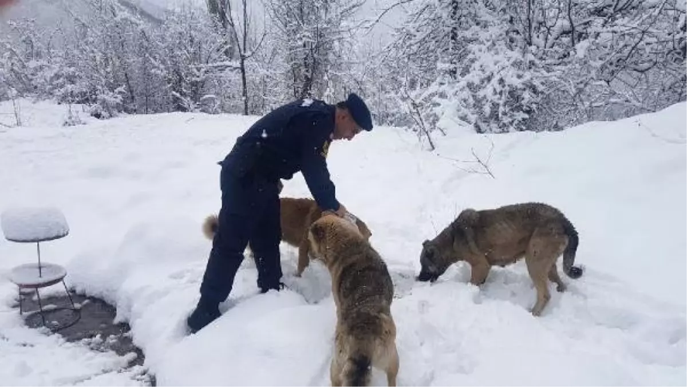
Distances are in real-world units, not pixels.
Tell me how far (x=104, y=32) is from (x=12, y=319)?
64.3 feet

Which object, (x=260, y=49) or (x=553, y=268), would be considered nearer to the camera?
(x=553, y=268)

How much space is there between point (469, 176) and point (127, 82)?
18046 millimetres

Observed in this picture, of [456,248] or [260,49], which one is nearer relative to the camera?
[456,248]

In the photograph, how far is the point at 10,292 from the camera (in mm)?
5301

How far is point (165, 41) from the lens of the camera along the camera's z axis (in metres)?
21.2

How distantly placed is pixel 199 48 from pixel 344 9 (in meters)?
6.81

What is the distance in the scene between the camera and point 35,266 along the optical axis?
4.92 meters

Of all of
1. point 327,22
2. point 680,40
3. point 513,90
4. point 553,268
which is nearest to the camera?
point 553,268

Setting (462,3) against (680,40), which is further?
(462,3)

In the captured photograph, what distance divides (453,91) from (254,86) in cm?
1220

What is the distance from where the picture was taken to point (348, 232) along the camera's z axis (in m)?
4.26

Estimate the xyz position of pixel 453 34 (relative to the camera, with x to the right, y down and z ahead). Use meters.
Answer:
(2.68, -3.89, 12.16)

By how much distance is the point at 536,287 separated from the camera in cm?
443

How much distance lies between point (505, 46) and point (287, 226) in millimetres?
8047

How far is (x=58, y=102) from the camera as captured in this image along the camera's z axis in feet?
66.6

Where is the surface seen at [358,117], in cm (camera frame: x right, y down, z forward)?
(12, -62, 409)

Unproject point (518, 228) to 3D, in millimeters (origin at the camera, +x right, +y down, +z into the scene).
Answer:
(1646, 326, 4688)

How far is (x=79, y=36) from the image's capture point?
2288cm

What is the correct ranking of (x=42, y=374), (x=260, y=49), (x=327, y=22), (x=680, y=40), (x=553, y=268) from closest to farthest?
(x=42, y=374)
(x=553, y=268)
(x=680, y=40)
(x=327, y=22)
(x=260, y=49)

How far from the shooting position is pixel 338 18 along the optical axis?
717 inches

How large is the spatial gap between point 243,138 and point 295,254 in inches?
83.5

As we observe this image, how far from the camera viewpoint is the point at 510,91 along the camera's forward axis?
441 inches
